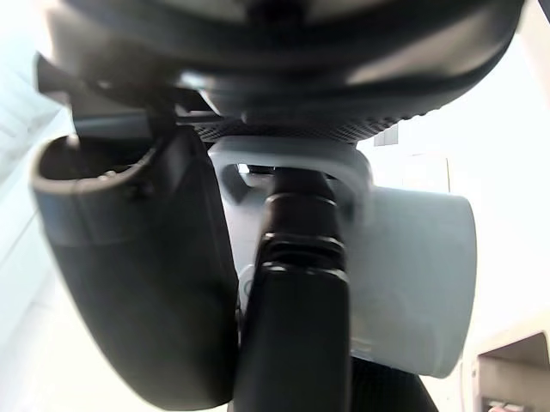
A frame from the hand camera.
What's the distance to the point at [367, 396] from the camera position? Approx. 0.077m
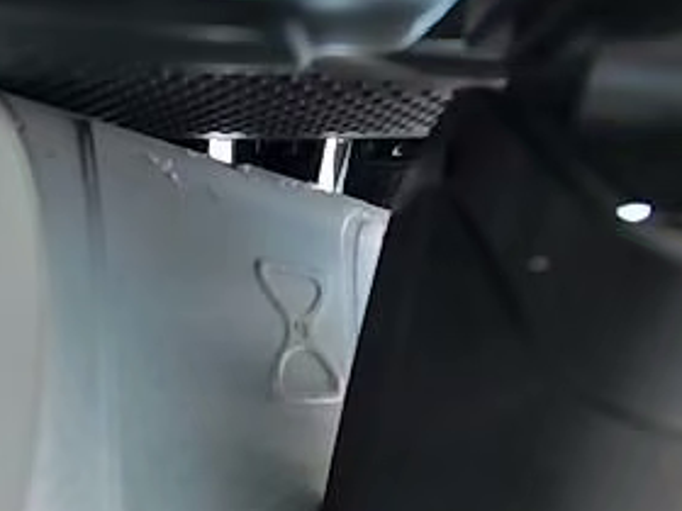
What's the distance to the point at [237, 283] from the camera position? Approx. 0.075m
